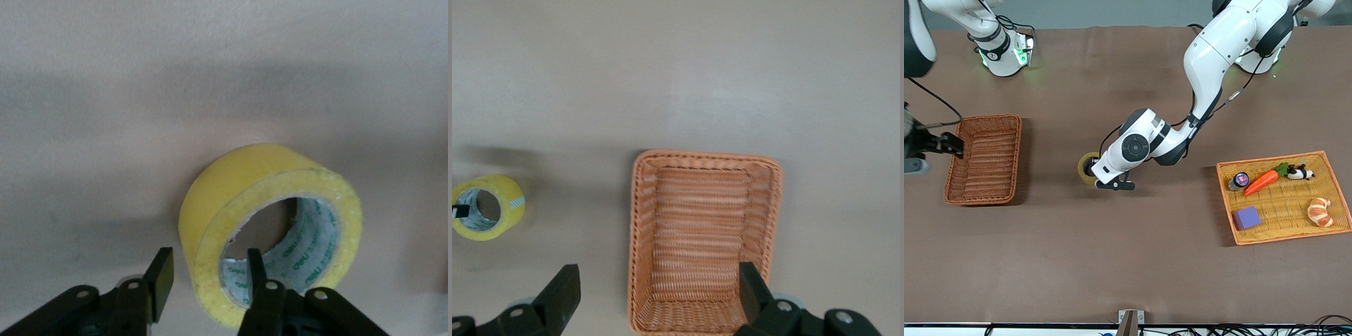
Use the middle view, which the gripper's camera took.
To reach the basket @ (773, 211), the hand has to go right.
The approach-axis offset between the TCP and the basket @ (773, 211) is 28.7 cm.
